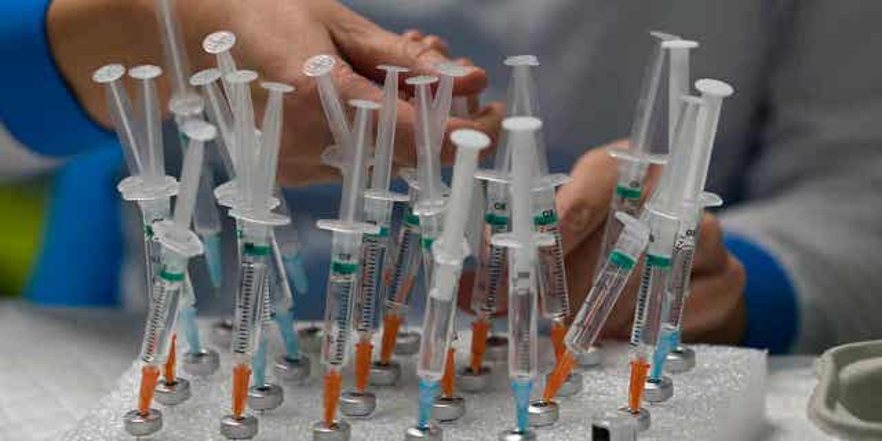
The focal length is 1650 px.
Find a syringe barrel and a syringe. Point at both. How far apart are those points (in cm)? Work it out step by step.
Syringe barrel: pixel (341, 298), depth ≈ 57.8 cm
Syringe: pixel (374, 245), depth ≈ 60.0 cm
Difference across the image ≈ 2.1 cm
Depth difference = 60.0 − 57.8 = 2.2 cm
Distance = √(difference across the image² + depth difference²) = √(2.1² + 2.2²) = 3.0 cm
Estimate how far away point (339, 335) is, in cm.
57.8
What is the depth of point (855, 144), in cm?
83.3
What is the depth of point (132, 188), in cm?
57.3
